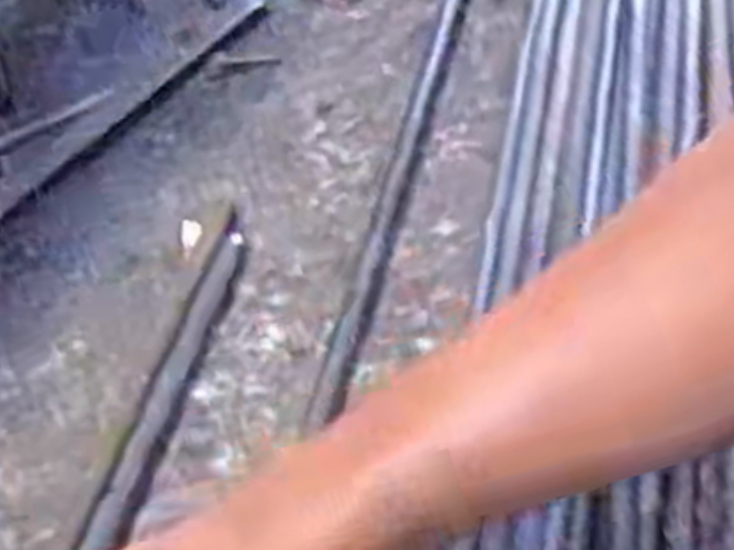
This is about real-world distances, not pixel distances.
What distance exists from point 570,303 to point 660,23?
37.1cm

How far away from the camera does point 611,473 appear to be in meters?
0.392

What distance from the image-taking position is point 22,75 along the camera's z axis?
26.62 inches

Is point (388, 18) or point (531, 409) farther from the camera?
point (388, 18)

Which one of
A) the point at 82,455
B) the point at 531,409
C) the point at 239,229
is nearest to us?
the point at 531,409

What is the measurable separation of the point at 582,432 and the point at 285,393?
0.694ft

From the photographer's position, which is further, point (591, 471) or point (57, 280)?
point (57, 280)

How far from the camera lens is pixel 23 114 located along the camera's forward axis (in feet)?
2.200

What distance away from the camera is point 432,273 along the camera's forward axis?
617mm

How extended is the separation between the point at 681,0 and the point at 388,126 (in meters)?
0.180

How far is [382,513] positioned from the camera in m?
0.388

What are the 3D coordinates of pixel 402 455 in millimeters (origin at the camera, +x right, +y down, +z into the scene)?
(10, 52, 390)

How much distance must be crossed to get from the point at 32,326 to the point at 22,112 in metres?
0.136

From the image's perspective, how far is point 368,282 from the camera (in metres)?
0.614

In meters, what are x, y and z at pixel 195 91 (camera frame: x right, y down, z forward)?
(-0.091, -0.098, 0.702)

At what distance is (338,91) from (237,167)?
78 mm

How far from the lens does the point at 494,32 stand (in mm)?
736

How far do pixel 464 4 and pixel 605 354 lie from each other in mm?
404

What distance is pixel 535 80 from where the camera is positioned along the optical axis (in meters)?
0.687

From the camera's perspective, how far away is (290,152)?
67.9 centimetres

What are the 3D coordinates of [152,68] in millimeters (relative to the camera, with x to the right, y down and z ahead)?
(-114, -110, 701)

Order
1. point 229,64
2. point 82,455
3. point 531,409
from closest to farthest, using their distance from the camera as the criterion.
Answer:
point 531,409, point 82,455, point 229,64
